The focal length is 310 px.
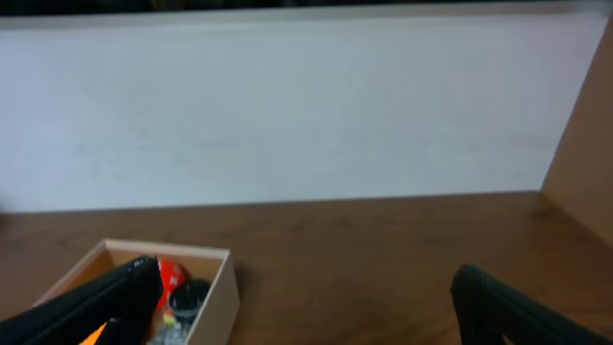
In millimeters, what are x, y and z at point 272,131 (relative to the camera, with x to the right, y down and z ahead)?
(-61, -78, 613)

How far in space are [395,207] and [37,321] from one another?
0.648 meters

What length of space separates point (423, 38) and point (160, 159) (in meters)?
0.553

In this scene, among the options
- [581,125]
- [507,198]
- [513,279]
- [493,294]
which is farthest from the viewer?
[507,198]

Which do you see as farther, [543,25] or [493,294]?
[543,25]

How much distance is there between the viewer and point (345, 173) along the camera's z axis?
26.08 inches

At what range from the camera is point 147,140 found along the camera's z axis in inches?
24.18

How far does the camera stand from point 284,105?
1.937 feet

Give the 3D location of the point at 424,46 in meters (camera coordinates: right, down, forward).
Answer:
(0.215, -0.222, 0.549)

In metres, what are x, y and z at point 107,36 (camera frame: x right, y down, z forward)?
(-0.334, -0.229, 0.524)

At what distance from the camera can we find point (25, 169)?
0.637m

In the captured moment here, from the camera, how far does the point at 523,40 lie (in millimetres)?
550

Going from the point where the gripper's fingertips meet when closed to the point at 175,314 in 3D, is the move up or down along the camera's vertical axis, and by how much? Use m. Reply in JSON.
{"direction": "down", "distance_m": 0.125}

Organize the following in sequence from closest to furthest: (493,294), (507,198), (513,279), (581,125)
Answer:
(493,294)
(513,279)
(581,125)
(507,198)

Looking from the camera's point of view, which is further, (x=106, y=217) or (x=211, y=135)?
(x=106, y=217)

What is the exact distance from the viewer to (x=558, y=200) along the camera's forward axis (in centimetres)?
65.2

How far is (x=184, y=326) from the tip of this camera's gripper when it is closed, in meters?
0.317

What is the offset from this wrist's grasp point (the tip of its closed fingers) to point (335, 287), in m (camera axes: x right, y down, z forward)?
(0.049, 0.143, 0.377)

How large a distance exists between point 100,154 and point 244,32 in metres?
0.386

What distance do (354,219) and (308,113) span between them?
0.230 m

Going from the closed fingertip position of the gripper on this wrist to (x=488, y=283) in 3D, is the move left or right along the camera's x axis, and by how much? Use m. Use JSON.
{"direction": "right", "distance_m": 0.047}

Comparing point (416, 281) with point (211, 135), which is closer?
point (416, 281)

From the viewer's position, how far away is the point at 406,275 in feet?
1.606

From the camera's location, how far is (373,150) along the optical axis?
2.097 ft

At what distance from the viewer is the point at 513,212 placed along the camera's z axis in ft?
2.069

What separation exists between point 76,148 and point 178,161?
0.202 metres

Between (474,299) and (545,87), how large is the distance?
685 mm
